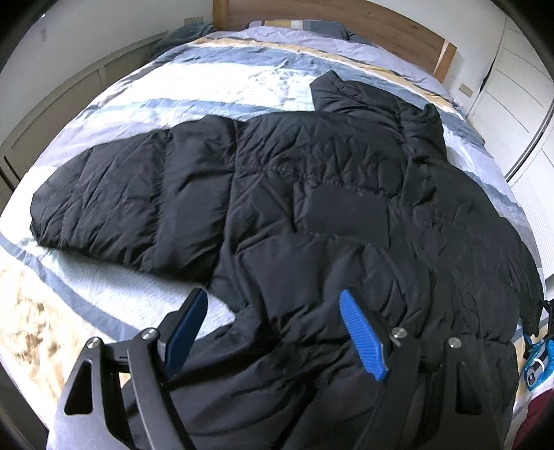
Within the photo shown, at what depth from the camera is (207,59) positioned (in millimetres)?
558

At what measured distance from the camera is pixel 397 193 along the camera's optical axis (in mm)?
246

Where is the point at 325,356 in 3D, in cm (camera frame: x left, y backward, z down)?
(-3.6, -13.1, 8.8)

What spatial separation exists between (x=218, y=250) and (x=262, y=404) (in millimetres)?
129

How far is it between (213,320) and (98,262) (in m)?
0.150

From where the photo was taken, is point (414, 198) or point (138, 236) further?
point (414, 198)

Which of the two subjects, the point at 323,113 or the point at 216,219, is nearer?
the point at 216,219

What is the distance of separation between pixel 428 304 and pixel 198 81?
0.640m

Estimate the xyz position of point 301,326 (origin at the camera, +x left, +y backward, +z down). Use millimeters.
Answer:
(-17, -136, 64)

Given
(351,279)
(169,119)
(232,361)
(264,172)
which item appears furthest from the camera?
(169,119)

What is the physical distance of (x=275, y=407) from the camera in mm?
104

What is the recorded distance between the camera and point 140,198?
0.602 feet

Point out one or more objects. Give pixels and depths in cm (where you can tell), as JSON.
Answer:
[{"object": "wooden headboard", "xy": [346, 20]}, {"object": "striped bed cover", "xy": [215, 86], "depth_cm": 41.6}, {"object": "large black puffer jacket", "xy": [311, 193], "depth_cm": 21.9}, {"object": "louvred panel", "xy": [69, 103]}]

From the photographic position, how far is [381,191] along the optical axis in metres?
0.247

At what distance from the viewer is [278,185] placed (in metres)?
0.215

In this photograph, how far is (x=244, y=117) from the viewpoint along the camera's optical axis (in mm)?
345

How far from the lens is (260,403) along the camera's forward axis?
0.344ft

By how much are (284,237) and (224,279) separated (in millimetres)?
62
